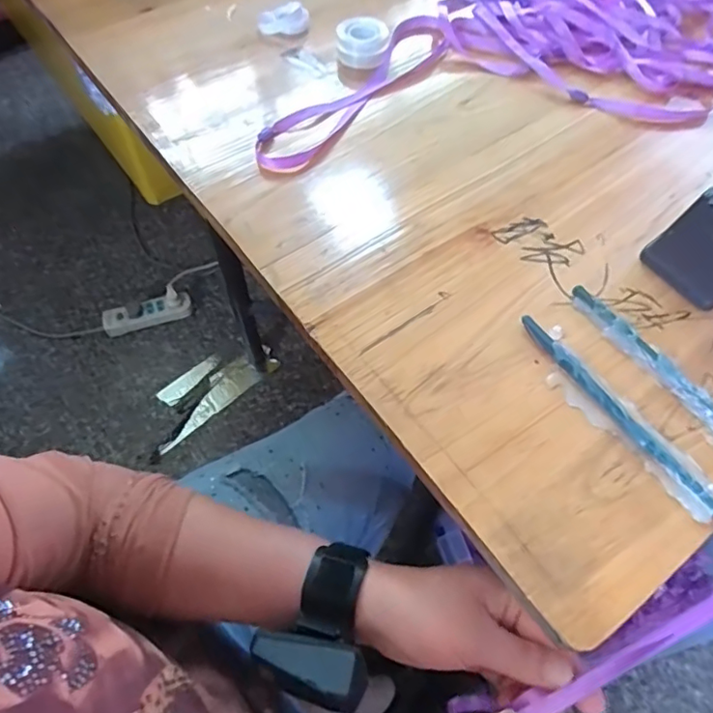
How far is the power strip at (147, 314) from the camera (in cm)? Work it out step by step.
Edge pixels: (102, 326), (192, 302)
True span ≈ 20.5 cm
Span in the image = √((192 − 102)² + (326 − 302)²) = 93 px
Focal length ≈ 540 px
Depth = focal length × true span / span in the image = 540 × 20.5 / 93 = 119.0 cm
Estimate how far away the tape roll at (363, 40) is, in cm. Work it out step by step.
Edge pixels: (335, 42), (389, 42)
True span ≈ 5.1 cm
Span in the image = 389 − 335 = 54 px
Depth = focal length × true span / span in the image = 540 × 5.1 / 54 = 51.0 cm
